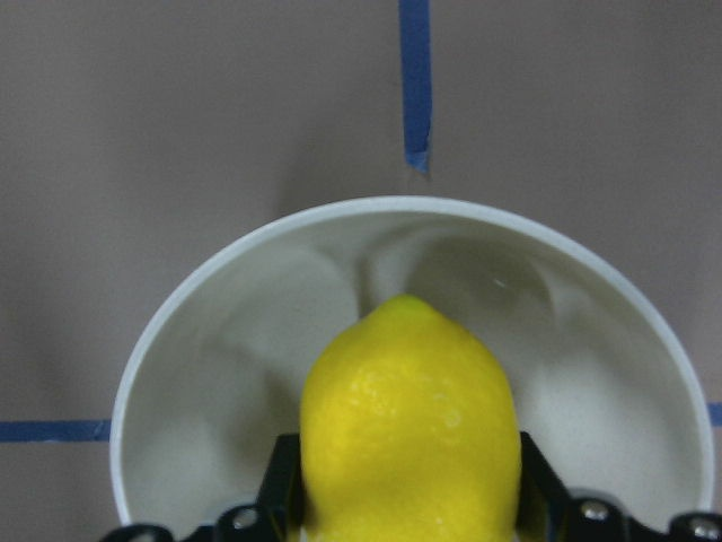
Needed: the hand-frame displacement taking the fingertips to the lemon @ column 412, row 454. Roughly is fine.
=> Right by 0 centimetres / up by 1 centimetre / back by 2 centimetres
